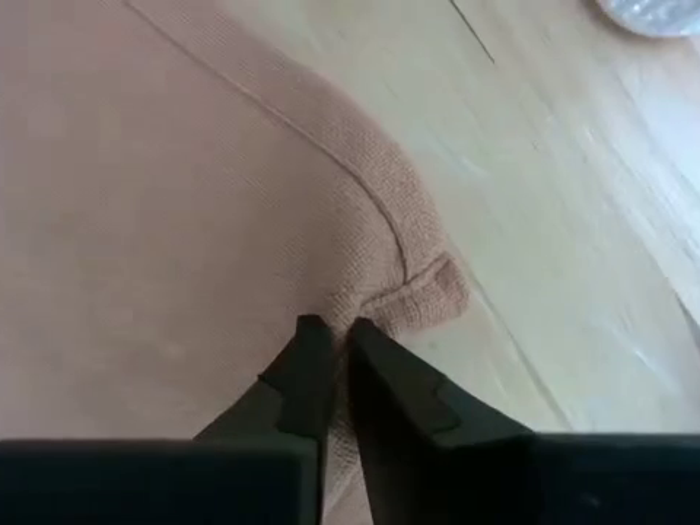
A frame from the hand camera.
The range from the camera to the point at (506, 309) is 140mm.
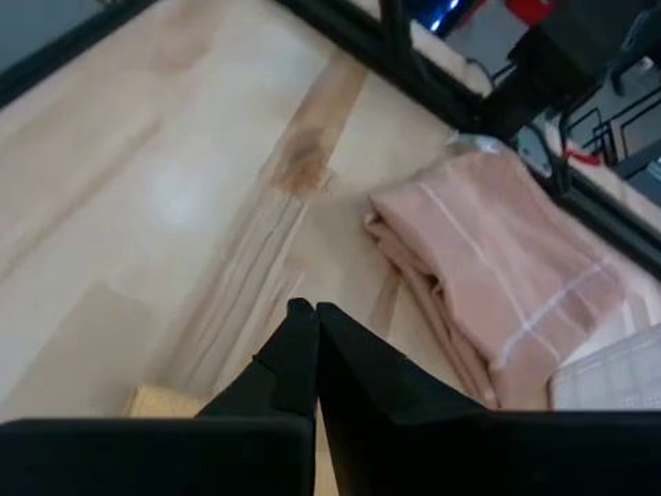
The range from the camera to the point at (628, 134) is 1202mm.
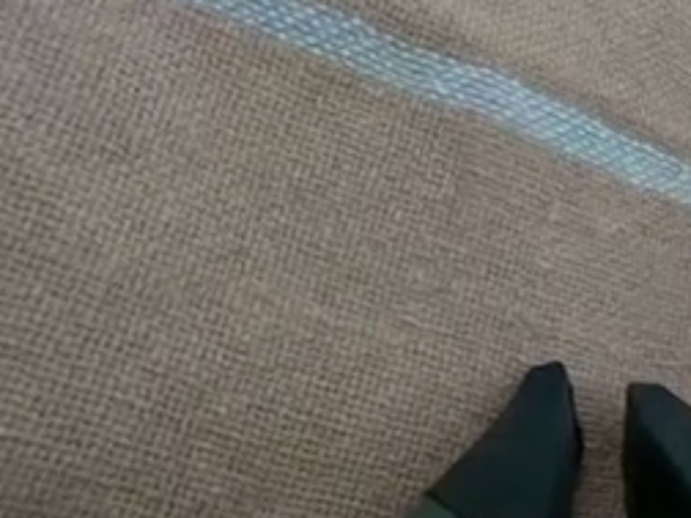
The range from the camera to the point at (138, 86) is 110mm.
